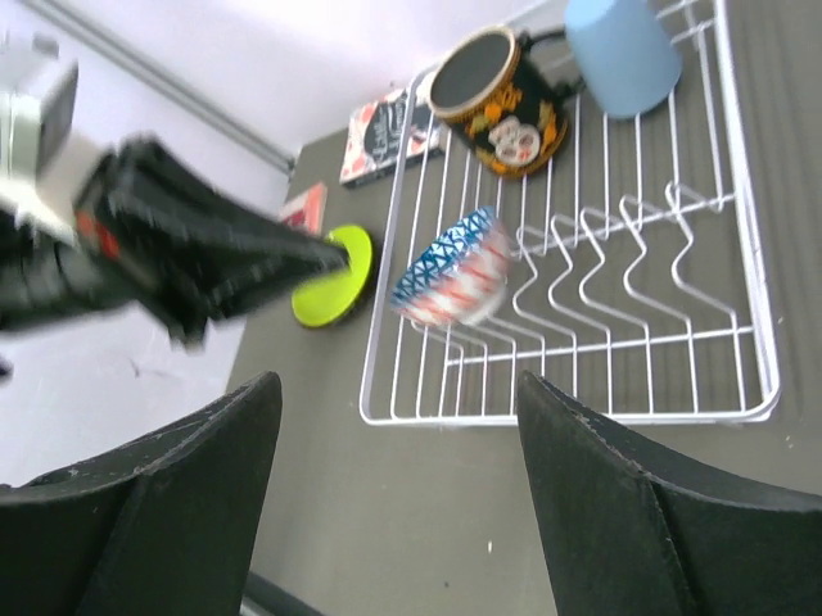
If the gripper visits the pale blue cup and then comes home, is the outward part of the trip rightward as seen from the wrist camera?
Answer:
Yes.
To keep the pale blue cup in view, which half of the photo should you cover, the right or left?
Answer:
Left.
